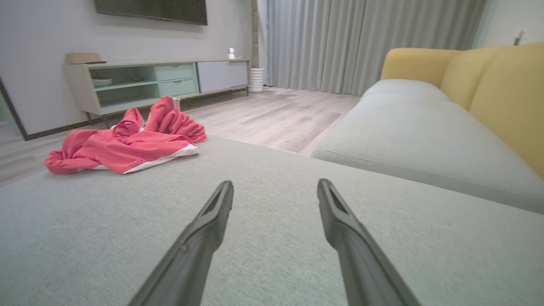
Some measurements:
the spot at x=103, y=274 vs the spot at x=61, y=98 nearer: The spot at x=103, y=274
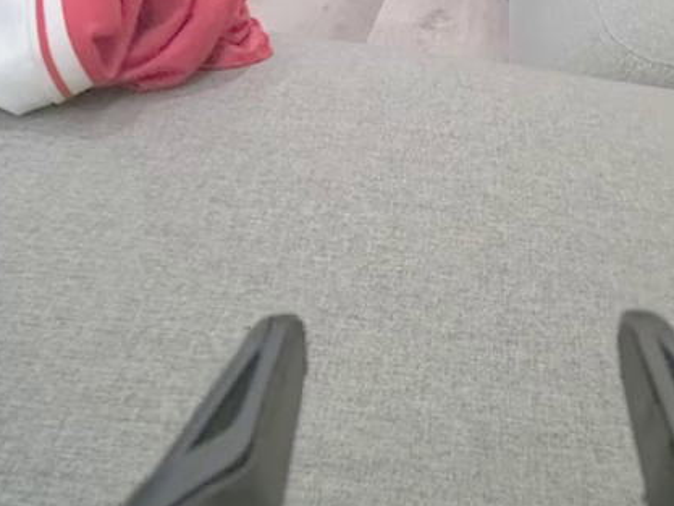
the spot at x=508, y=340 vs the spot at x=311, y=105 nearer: The spot at x=508, y=340
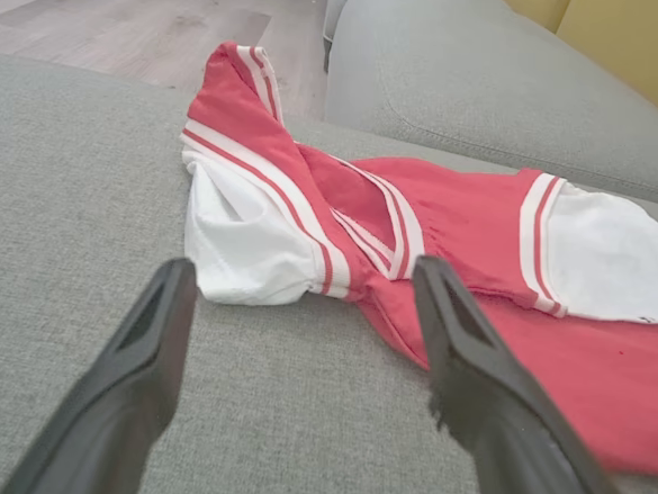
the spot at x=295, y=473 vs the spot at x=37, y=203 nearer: The spot at x=295, y=473
